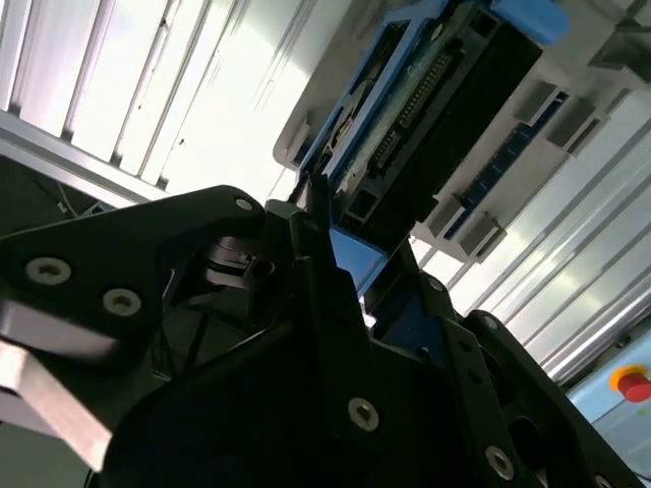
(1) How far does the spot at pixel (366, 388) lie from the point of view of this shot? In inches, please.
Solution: 2.7 inches, roughly.
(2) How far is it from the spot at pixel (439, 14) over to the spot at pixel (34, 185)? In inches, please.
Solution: Just about 54.7 inches.
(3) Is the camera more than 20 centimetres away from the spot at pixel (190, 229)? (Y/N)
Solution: N.
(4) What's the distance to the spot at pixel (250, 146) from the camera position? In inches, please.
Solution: I'd estimate 12.8 inches.
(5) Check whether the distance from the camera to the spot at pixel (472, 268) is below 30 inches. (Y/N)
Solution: Y.
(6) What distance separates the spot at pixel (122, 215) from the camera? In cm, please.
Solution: Somewhere near 8.3 centimetres.
